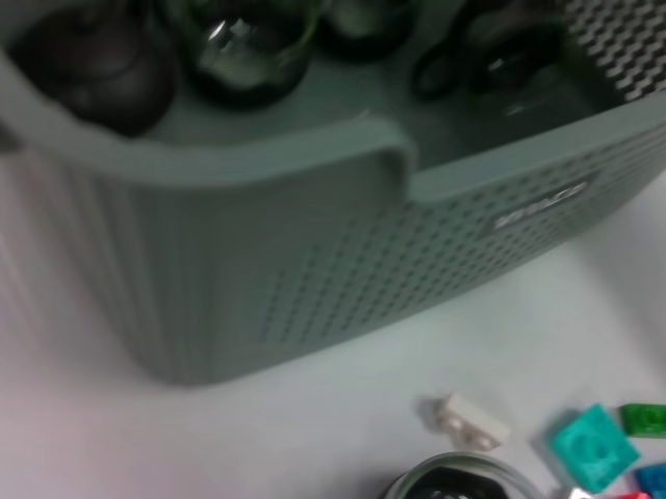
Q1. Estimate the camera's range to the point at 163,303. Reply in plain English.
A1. Looking through the camera, the point at 163,303 is about 206 mm away.

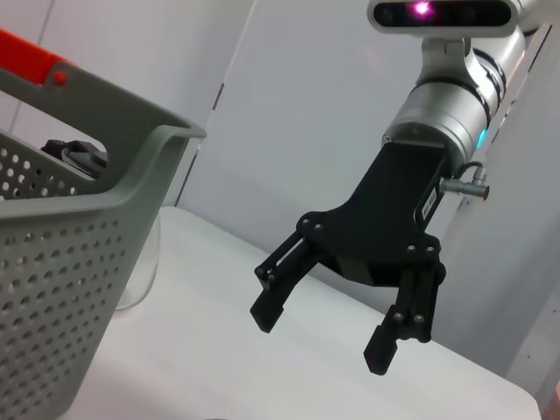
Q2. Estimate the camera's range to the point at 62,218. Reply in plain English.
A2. Looking through the camera, the point at 62,218 is about 243 mm away.

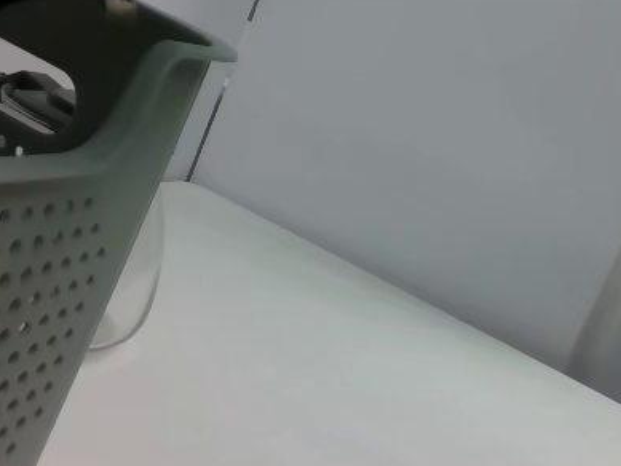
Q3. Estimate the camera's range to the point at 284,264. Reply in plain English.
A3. Looking through the camera, the point at 284,264 is about 798 mm away.

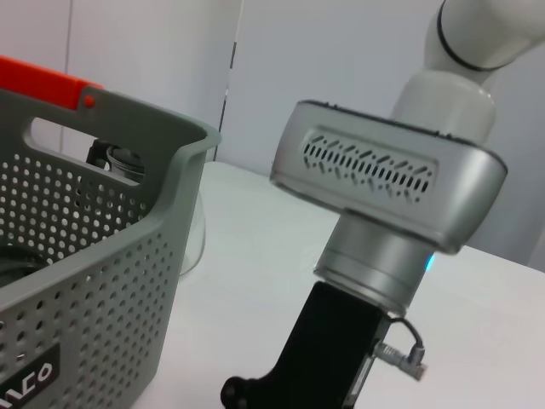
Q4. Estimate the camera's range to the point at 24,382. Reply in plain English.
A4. Looking through the camera, the point at 24,382 is about 227 mm away.

